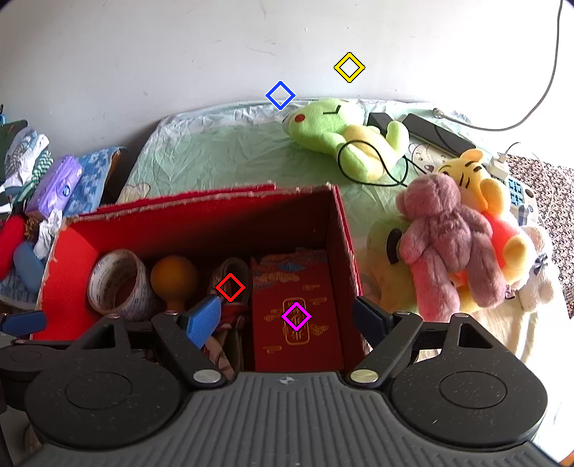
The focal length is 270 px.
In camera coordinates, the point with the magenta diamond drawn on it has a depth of 10 inches.
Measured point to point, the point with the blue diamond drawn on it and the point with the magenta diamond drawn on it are 19 inches apart.
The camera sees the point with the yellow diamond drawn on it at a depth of 19 inches.
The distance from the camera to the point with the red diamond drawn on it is 10 inches.
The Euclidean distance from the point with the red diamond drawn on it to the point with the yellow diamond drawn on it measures 20 inches.
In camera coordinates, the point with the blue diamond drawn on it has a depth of 21 inches.
